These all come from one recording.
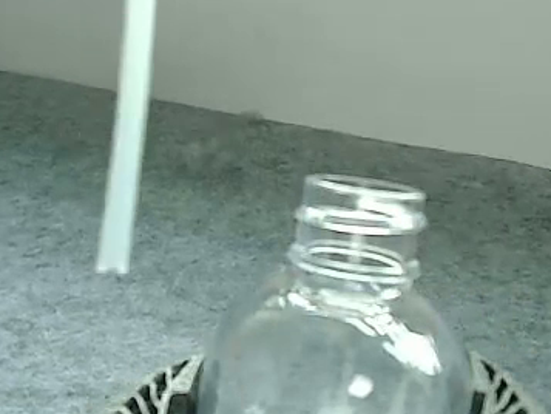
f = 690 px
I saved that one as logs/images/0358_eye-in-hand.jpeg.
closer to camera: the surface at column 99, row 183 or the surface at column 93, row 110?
The nearer one is the surface at column 99, row 183.
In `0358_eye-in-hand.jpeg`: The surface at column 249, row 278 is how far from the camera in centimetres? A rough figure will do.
About 36 centimeters from the camera.
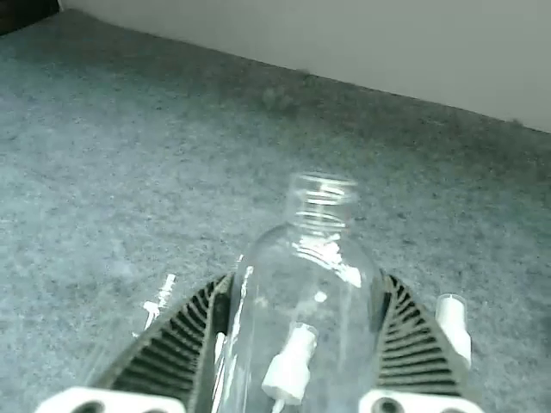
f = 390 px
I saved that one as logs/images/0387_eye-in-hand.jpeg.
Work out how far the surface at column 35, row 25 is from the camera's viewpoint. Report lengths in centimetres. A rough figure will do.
61 centimeters or so.
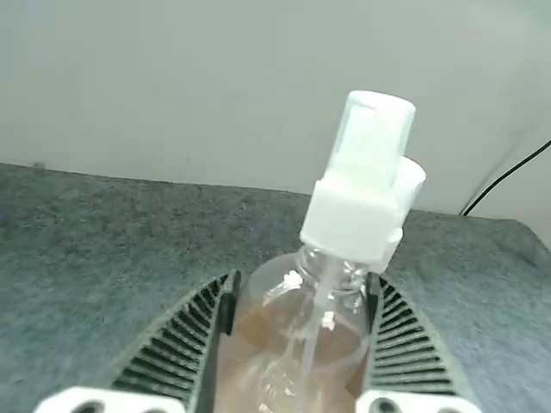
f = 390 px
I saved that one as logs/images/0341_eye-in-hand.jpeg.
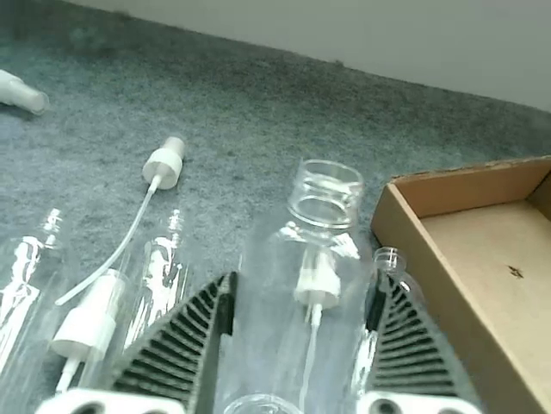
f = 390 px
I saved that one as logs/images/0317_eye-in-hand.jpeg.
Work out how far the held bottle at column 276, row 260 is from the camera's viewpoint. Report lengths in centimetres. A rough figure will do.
12 centimeters from the camera.
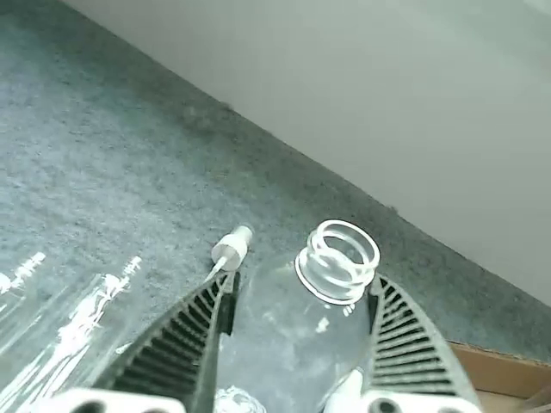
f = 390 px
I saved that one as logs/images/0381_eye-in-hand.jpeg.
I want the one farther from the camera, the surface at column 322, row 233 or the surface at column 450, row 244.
The surface at column 450, row 244 is deeper.
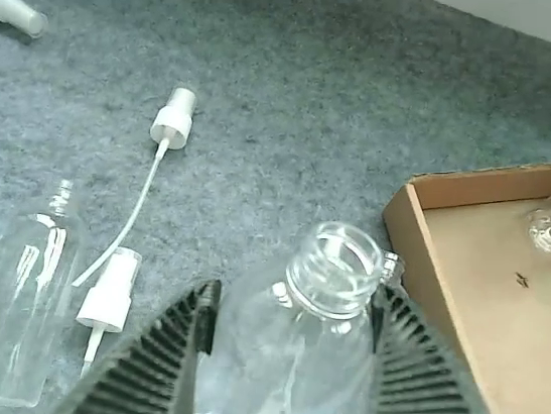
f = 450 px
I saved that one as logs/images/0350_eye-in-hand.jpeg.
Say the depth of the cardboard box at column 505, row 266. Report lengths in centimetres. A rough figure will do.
Around 30 centimeters.
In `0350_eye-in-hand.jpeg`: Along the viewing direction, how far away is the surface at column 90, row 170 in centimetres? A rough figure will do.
Roughly 28 centimeters.
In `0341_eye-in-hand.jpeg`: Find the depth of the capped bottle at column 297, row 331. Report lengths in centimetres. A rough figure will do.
About 11 centimeters.
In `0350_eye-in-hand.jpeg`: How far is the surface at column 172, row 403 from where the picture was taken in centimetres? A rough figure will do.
Close to 8 centimeters.
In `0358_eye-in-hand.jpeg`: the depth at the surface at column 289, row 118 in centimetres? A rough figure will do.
Roughly 52 centimeters.
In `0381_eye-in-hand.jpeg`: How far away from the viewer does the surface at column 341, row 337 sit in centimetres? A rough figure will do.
Estimated at 12 centimeters.
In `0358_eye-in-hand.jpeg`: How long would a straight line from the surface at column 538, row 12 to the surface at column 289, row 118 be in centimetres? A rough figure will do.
Somewhere around 19 centimeters.
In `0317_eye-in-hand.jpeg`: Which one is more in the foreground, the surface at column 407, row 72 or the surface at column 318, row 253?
It looks like the surface at column 318, row 253 is nearer.
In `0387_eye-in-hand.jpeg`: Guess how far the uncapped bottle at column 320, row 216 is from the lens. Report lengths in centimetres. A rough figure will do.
That's 11 centimeters.
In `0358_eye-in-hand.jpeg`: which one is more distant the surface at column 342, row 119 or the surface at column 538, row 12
That's the surface at column 342, row 119.
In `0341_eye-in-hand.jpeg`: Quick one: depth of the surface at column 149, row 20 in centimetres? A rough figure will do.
The camera is 27 centimeters from the surface at column 149, row 20.
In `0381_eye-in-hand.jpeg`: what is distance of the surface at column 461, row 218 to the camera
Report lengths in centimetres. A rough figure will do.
I'd say 45 centimeters.
